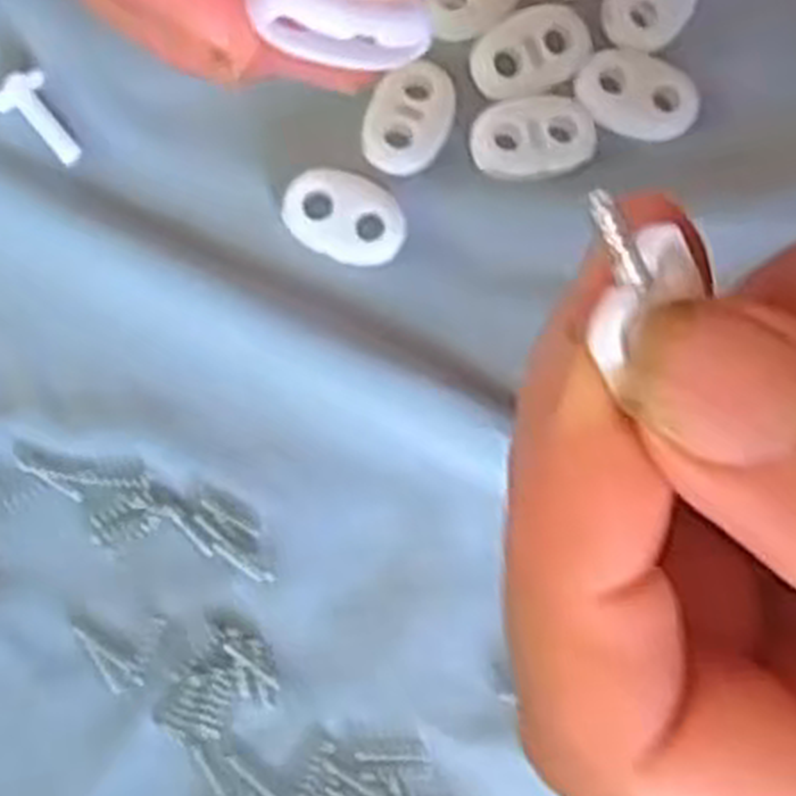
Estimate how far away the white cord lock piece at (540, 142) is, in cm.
21.5
